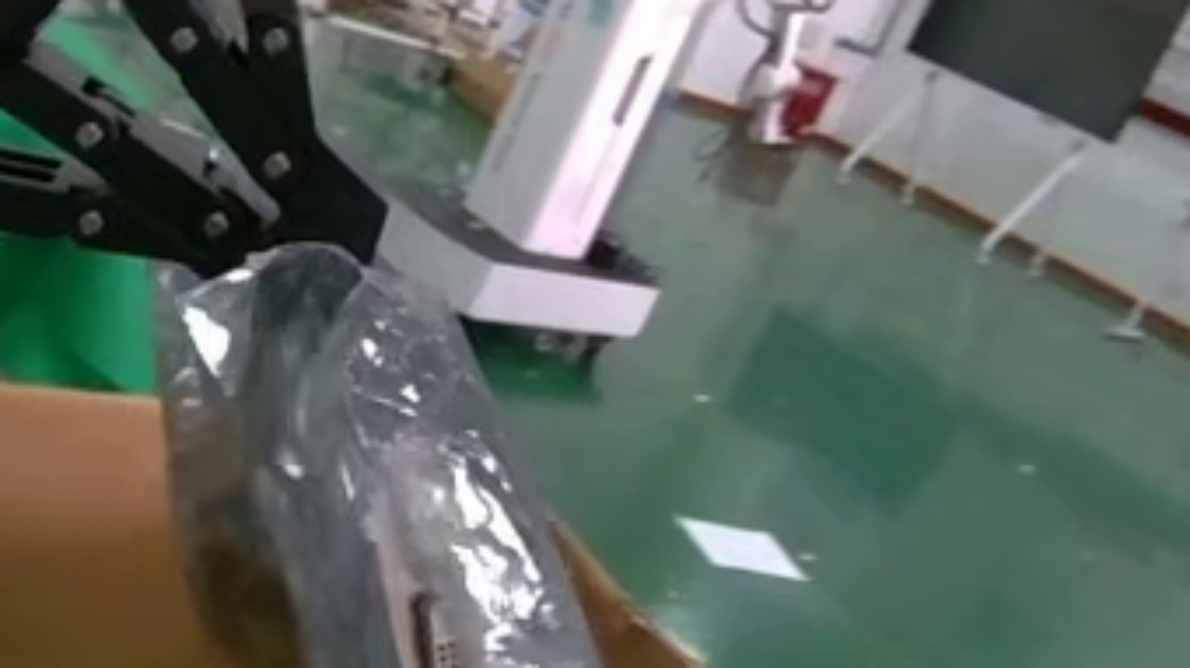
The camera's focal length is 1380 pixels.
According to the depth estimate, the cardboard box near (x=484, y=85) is 5.798 metres from the camera.
